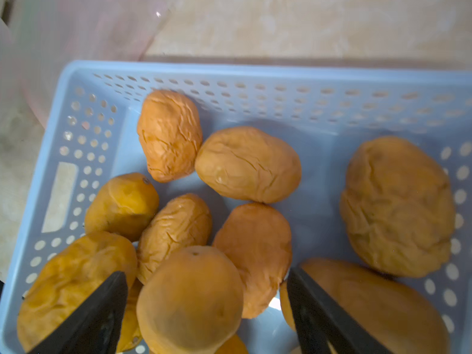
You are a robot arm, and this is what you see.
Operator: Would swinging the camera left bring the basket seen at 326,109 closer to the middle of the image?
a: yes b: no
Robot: b
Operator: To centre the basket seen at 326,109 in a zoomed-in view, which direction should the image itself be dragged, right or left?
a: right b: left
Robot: b
